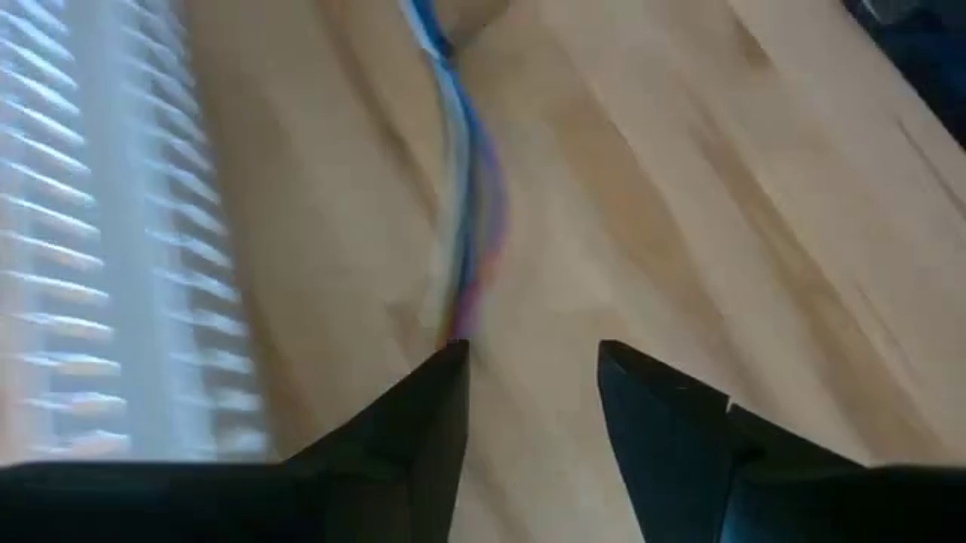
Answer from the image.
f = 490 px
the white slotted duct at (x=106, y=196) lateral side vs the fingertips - left
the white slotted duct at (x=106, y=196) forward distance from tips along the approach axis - 10 centimeters
